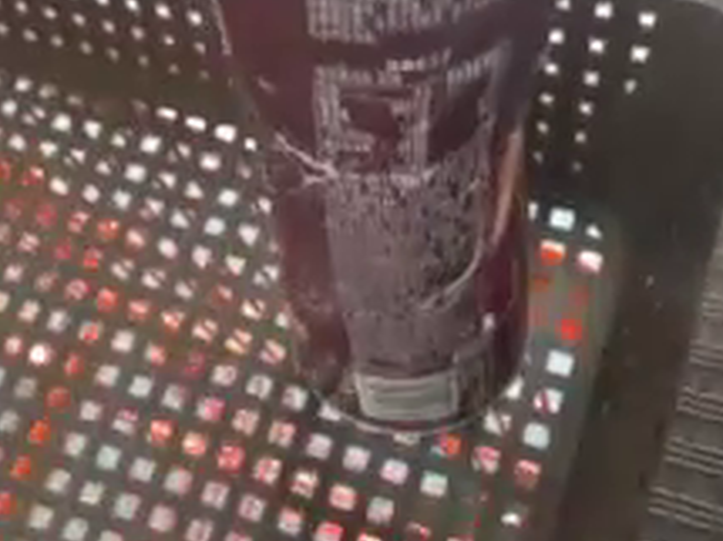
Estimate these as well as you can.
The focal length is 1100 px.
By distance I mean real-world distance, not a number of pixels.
Going straight from pixel <445, 78> to pixel <294, 115> covers 3cm.
The camera sees pixel <492, 199> at a depth of 22cm.
The depth of pixel <603, 404> is 30cm.
The nearer to the camera, of pixel <717, 136> and pixel <294, 18>, is pixel <294, 18>.
For pixel <294, 115> versus pixel <381, 28>, the deeper object is pixel <294, 115>.
In camera coordinates, pixel <445, 78> has a depth of 18cm.
